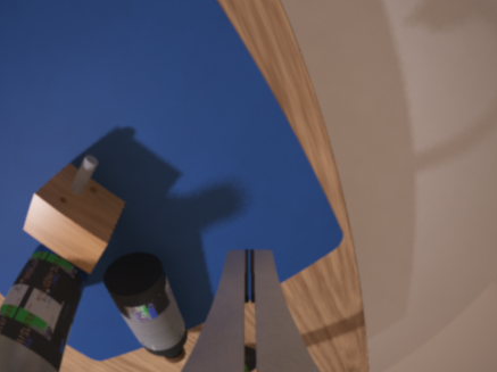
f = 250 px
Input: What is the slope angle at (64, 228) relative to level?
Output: About 0 deg
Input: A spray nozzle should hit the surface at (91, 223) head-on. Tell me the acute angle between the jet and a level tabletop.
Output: About 0 deg
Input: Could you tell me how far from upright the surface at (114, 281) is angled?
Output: About 0 deg
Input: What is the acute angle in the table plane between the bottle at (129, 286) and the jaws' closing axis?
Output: About 87 deg
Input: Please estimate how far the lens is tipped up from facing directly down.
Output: About 28 deg
